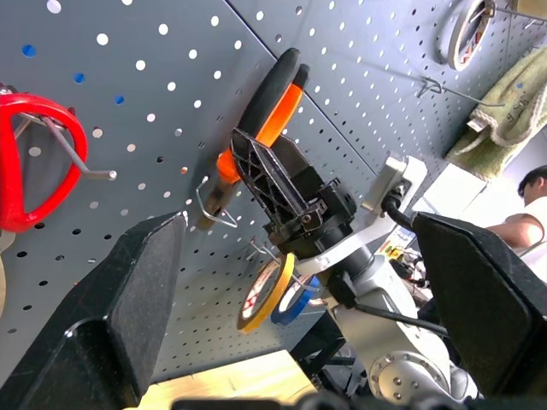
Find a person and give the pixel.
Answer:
(530, 196)

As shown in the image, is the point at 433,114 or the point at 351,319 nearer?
the point at 351,319

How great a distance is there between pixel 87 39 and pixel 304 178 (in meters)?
0.167

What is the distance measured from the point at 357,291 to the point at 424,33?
1.050 feet

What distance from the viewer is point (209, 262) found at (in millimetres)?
376

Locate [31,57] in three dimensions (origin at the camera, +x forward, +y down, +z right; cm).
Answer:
(15.9, -7.1, -11.6)

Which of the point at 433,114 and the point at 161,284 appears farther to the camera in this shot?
the point at 433,114

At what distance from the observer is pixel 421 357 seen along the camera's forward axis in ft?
0.762

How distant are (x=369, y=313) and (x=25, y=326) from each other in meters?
0.262

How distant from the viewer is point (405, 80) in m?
0.427

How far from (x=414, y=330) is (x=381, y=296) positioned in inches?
1.32

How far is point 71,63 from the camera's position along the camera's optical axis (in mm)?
171

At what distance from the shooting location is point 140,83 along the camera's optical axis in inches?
7.96

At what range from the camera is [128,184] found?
0.240m

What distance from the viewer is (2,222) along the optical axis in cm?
18.0

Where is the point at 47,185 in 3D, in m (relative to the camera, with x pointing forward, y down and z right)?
(0.199, -0.012, -0.135)

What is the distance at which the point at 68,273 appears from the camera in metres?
0.251

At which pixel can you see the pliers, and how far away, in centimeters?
[274, 94], 24.9 centimeters

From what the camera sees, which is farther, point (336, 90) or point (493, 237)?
point (336, 90)
